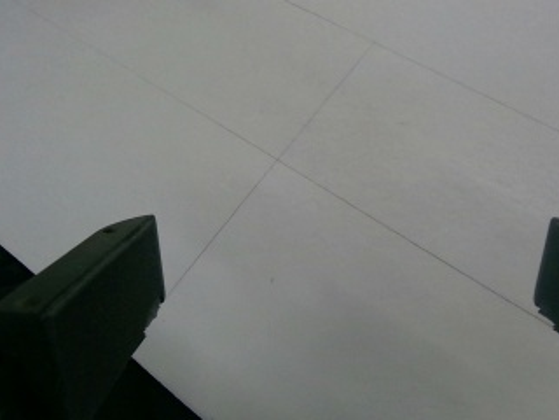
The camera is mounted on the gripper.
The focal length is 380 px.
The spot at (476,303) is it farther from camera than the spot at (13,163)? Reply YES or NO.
NO
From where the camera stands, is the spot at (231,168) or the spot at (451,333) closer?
the spot at (451,333)
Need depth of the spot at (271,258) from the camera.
around 17.5cm
